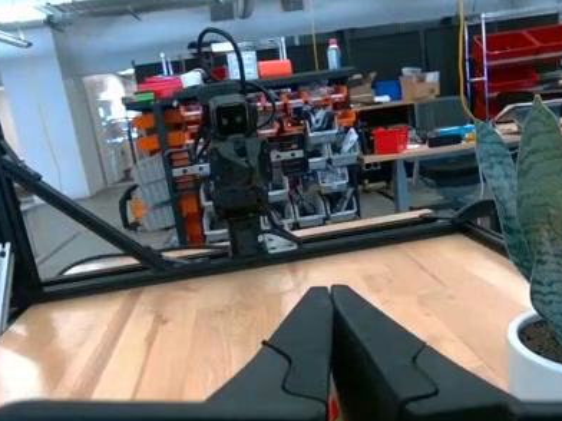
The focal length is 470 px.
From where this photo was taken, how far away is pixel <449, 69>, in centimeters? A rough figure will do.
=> 400 centimeters
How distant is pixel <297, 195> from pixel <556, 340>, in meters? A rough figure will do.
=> 2.14 meters
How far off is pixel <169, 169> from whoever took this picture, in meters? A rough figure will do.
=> 2.67 meters
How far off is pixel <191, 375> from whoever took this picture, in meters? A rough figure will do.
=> 0.47 meters
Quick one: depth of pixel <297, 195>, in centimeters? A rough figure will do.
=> 245 centimeters
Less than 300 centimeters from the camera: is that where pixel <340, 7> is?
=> no
